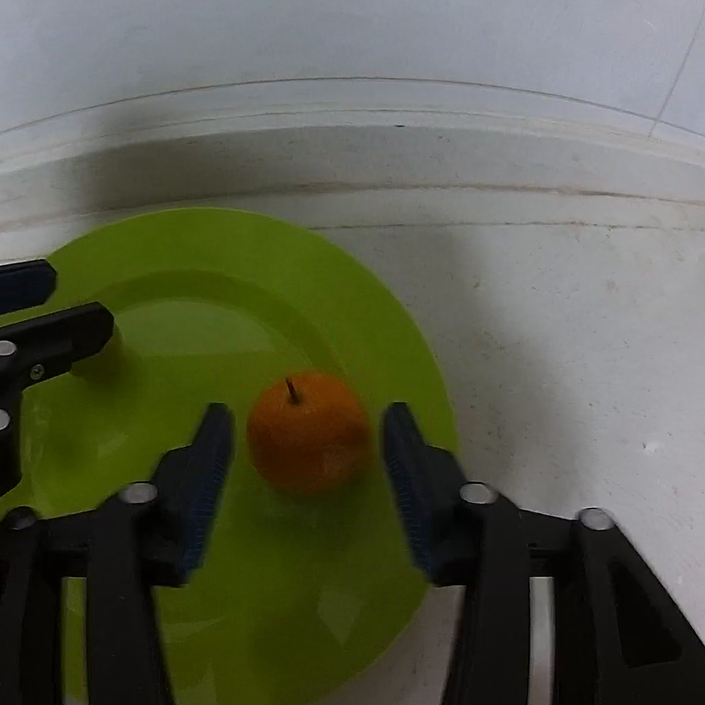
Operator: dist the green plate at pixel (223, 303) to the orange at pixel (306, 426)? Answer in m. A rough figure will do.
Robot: About 0.08 metres
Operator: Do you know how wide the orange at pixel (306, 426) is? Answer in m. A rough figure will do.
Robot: About 0.04 metres
